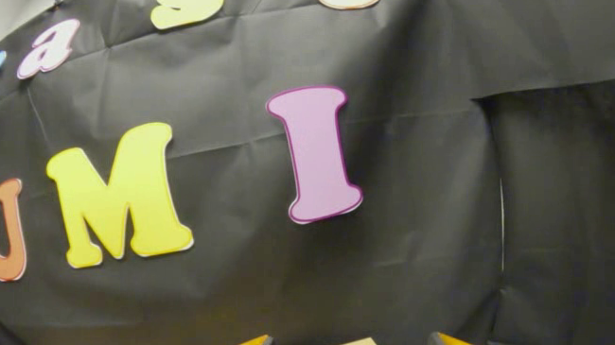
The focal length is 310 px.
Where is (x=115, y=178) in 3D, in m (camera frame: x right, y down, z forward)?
(-0.540, -0.005, 0.746)

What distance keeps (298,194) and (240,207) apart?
0.150m

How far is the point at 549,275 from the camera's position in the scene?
574mm

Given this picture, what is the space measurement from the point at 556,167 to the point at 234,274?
88.2cm

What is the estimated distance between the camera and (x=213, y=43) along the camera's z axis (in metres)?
0.882

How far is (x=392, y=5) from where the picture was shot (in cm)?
91.5

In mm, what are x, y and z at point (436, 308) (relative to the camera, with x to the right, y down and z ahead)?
(364, 435, 738)

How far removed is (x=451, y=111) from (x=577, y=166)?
417 millimetres

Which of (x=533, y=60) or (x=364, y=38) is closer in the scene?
(x=533, y=60)

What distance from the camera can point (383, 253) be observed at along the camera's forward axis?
767mm

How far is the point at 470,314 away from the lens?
732 millimetres

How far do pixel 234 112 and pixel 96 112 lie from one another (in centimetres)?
49.1

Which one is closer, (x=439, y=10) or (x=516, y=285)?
(x=516, y=285)

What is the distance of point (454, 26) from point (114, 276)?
1.394 meters

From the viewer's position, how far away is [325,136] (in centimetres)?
77.3

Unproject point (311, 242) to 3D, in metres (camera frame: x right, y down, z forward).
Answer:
(0.009, 0.198, 0.752)

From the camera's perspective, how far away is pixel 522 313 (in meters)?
0.628

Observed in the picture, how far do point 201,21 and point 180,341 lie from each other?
1132 mm

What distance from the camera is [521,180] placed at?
0.699 metres

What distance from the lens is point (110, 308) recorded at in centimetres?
67.1

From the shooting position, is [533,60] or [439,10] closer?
[533,60]
